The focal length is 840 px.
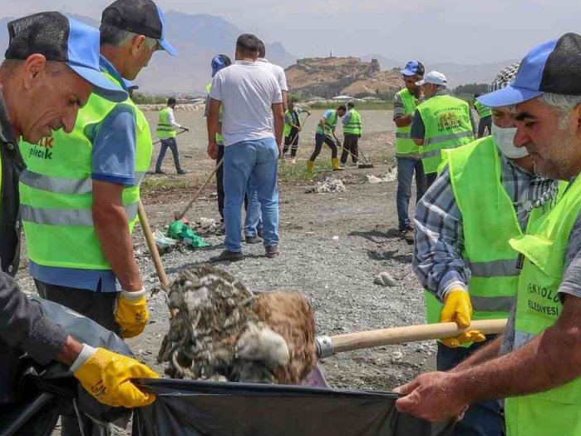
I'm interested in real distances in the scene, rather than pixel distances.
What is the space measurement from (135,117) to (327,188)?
12174 millimetres

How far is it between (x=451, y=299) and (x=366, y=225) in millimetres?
8149

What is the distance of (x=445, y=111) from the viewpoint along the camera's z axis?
925cm

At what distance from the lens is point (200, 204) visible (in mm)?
13369

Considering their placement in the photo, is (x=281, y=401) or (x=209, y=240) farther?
(x=209, y=240)

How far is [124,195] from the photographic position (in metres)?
3.48

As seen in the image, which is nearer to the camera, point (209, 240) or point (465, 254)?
point (465, 254)

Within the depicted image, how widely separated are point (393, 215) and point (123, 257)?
8844 mm

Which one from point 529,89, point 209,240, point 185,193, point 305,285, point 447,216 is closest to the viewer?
point 529,89

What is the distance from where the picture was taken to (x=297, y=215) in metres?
12.5

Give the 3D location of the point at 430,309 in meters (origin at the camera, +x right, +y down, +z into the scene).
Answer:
(0.58, 0.38, 3.44)

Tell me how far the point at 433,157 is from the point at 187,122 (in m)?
33.9

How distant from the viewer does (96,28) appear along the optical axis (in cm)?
263

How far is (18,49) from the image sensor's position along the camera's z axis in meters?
2.37

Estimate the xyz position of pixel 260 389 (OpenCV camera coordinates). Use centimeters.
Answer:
(-8, 46, 224)

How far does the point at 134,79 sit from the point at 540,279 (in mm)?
2310

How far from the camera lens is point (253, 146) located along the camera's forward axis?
25.5ft

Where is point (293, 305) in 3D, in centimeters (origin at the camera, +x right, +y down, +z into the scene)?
(1, 28, 270)

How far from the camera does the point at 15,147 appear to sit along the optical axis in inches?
92.1

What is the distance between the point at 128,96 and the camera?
9.97ft

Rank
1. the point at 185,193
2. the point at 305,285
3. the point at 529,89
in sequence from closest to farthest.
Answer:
the point at 529,89 < the point at 305,285 < the point at 185,193

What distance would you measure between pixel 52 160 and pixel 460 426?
1914 millimetres
